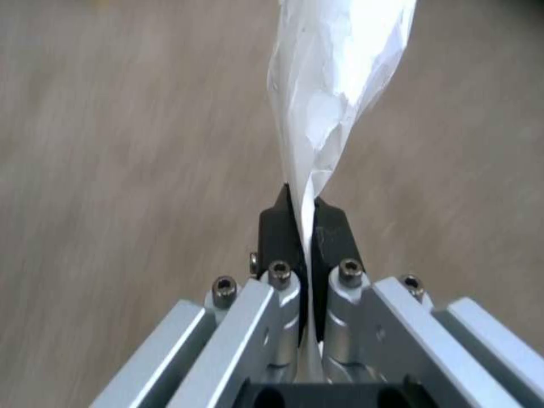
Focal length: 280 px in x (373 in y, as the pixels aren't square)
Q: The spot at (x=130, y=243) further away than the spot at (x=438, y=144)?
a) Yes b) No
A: b) No
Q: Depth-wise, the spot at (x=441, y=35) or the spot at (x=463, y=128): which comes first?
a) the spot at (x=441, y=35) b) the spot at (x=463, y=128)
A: b) the spot at (x=463, y=128)
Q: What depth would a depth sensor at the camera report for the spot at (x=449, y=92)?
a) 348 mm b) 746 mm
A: b) 746 mm
